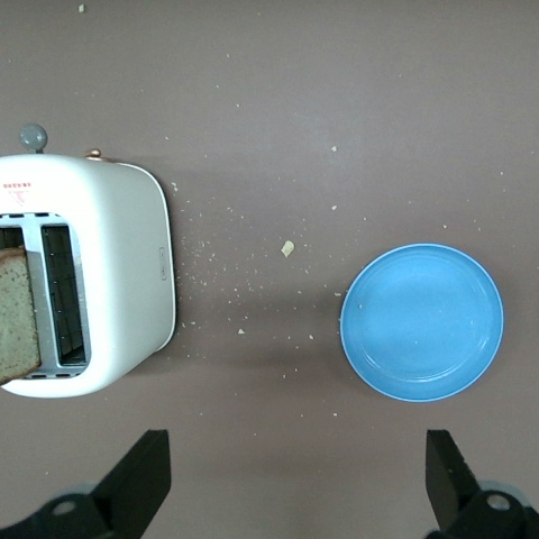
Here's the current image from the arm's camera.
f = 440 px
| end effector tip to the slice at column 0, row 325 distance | 31 centimeters |
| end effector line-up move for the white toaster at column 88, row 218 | 20 centimeters left, 9 centimeters up |
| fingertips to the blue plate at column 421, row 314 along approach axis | 38 centimeters |
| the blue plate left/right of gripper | Right |
